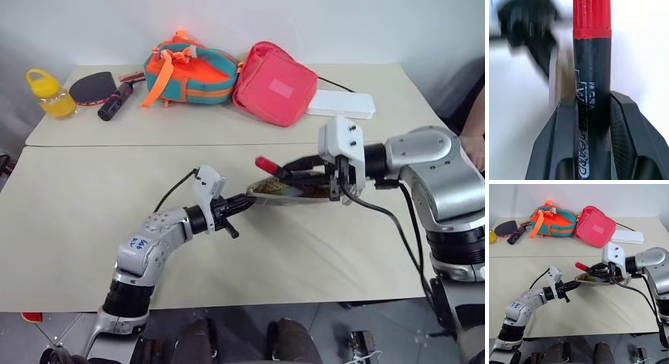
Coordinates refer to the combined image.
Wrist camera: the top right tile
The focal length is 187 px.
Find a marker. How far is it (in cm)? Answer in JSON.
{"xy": [591, 3], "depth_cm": 8.2}
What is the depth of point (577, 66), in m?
0.089
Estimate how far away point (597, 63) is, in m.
0.086
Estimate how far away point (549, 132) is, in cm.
6.7
